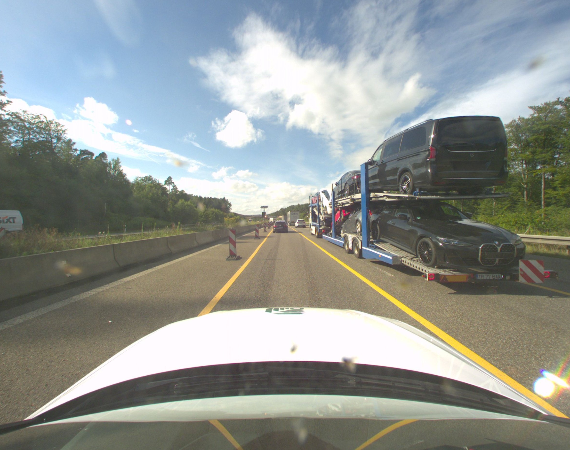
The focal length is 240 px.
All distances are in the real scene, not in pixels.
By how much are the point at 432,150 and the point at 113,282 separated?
8.17m

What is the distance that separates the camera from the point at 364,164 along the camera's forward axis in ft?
26.5

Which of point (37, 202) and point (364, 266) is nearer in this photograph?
point (364, 266)

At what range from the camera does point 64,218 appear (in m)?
29.5

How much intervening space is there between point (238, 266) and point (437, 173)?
6153mm

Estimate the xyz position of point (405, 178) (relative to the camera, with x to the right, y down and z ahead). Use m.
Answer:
(3.21, -1.24, 6.30)

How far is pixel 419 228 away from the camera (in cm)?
569

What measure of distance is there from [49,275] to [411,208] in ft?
30.5

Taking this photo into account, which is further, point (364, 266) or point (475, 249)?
point (364, 266)

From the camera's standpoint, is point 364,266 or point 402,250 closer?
point 402,250

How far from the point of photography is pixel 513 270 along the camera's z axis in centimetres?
488

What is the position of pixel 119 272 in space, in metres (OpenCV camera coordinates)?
(-5.13, 1.46, 7.25)

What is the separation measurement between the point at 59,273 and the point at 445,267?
8.88m

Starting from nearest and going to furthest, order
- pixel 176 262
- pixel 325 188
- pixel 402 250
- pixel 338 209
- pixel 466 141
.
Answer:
pixel 466 141 → pixel 402 250 → pixel 176 262 → pixel 338 209 → pixel 325 188

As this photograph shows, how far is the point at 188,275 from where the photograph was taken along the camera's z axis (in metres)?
6.59

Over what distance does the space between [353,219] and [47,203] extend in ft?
120

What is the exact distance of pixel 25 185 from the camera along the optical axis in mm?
25310

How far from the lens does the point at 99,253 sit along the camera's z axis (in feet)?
23.0

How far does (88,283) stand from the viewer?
6.32 m

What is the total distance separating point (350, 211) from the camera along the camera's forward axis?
12221mm

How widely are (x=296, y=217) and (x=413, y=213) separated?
5704 cm

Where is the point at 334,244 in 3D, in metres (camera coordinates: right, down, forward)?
(2.96, 1.18, 14.22)

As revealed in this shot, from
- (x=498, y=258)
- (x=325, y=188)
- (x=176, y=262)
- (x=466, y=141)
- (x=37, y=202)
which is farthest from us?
(x=37, y=202)
